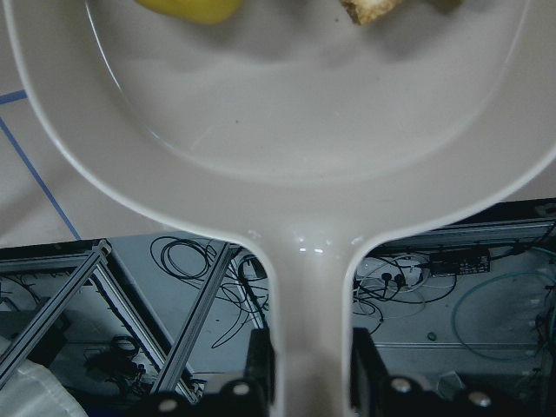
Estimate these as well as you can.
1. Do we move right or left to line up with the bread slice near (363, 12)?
right
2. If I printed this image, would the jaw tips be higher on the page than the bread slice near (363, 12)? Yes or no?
no
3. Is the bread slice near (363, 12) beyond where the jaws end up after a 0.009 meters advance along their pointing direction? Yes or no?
yes
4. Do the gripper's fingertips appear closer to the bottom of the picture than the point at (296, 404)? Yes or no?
no
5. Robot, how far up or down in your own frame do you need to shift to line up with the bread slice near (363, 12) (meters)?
0.139 meters up
